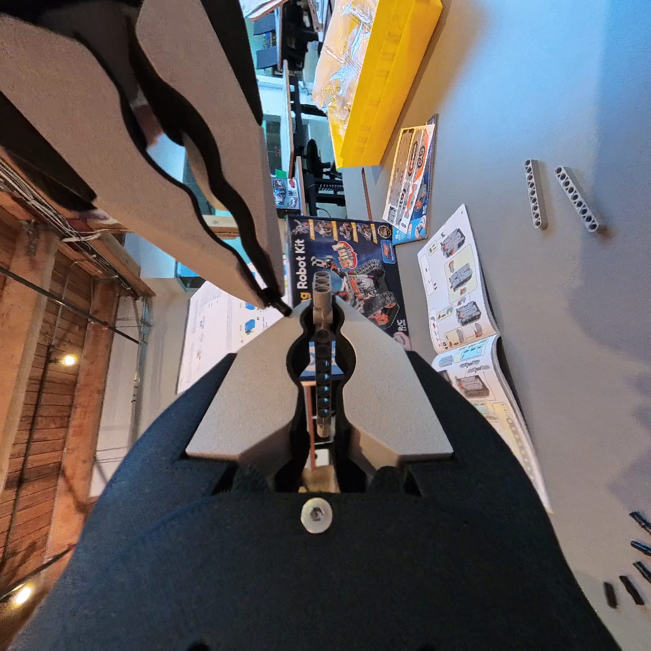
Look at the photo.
Is the grey holed beam located at (322, 281) at less than 26 cm from the camera? Answer yes or no. yes
Is the open booklet located at (458, 281) at less than 20 cm from the camera? Answer yes or no. no
Is the counter located at (563, 105) at less than 40 cm from the camera? Answer yes or no. yes
